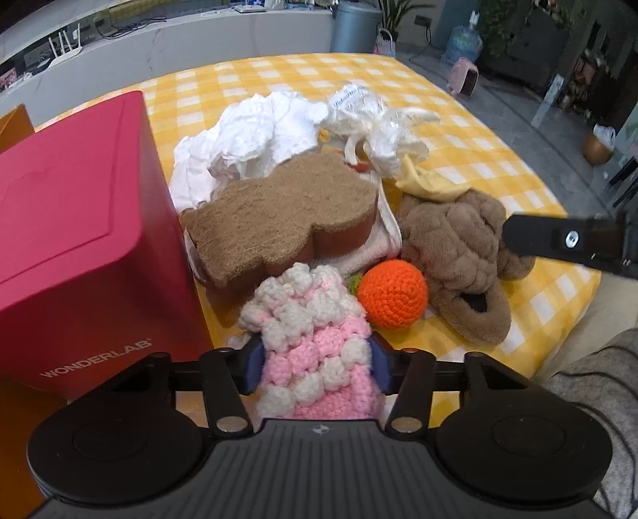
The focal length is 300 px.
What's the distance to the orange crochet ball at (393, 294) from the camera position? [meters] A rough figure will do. I'd say 0.16m.
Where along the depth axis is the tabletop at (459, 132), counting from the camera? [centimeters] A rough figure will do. The camera is 35cm from the tabletop at (459, 132).
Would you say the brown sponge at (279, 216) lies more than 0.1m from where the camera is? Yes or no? Yes.
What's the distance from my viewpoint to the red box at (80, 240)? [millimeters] The camera is 67mm from the red box at (80, 240).
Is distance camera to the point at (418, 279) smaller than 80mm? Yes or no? No.
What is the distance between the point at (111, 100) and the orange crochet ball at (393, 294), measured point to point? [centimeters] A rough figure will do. Just about 19cm.
